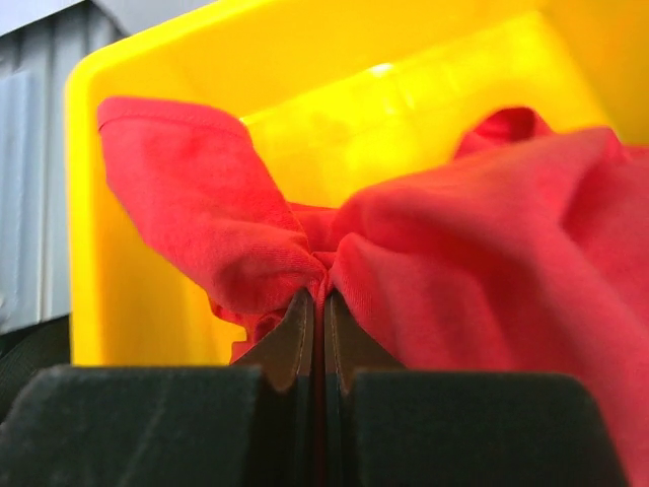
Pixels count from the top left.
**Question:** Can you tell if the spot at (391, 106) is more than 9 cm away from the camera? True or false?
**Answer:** true

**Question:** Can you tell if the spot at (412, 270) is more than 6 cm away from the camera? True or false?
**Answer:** true

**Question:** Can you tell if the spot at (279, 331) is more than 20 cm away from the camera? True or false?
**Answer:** false

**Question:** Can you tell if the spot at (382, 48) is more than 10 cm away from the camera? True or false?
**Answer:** true

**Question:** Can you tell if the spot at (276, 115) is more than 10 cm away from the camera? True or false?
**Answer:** true

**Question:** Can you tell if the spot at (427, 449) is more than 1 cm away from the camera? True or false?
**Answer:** true

